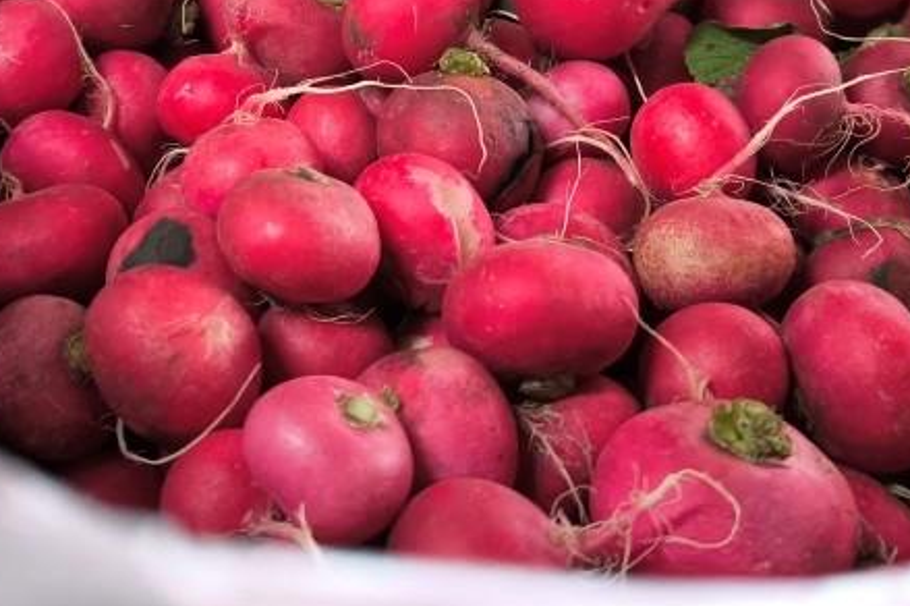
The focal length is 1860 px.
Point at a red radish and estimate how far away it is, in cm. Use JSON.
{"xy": [720, 497], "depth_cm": 27.8}
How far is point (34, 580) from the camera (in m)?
0.198
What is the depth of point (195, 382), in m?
0.303
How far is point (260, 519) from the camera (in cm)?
28.5
